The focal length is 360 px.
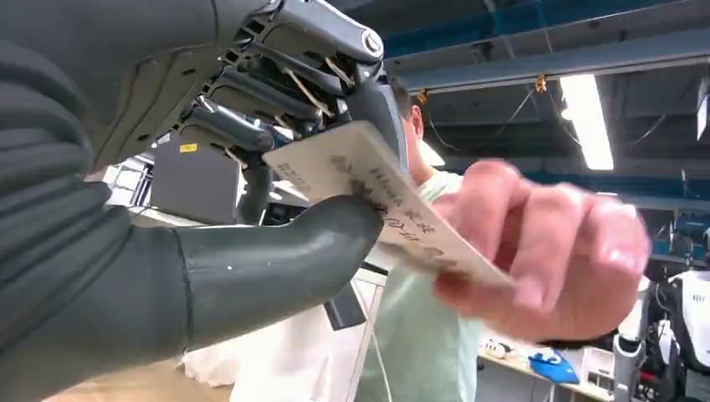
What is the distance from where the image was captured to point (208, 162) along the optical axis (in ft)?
1.841

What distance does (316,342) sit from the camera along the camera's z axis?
0.444 meters

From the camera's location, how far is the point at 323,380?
456 mm

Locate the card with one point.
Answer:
[377, 202]
